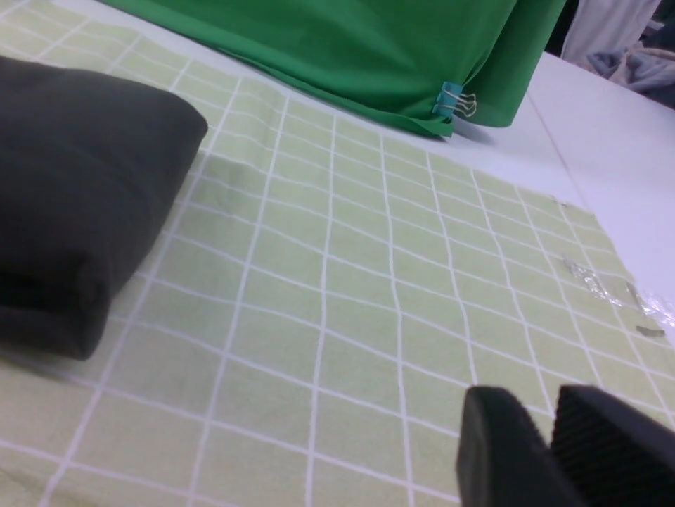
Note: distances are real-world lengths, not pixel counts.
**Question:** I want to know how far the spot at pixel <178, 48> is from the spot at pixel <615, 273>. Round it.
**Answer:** 45 cm

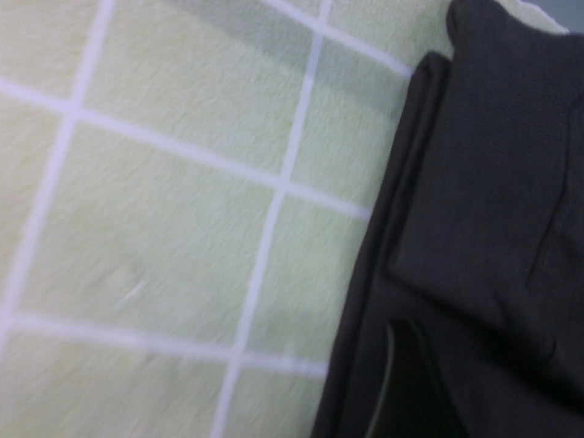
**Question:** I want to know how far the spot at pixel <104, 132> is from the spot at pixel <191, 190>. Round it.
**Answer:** 2 cm

